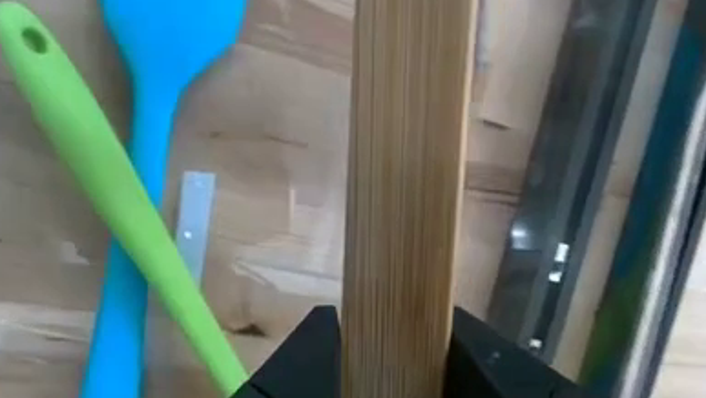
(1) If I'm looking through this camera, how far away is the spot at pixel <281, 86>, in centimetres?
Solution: 18.6 centimetres.
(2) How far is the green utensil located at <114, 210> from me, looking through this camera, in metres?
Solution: 0.154 metres.
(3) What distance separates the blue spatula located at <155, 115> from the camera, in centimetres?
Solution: 16.7 centimetres.
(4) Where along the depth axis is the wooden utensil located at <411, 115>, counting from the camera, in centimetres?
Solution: 8.0 centimetres.
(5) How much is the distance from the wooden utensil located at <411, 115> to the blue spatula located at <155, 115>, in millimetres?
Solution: 109 millimetres.
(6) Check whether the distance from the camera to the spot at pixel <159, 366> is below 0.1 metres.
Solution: No.
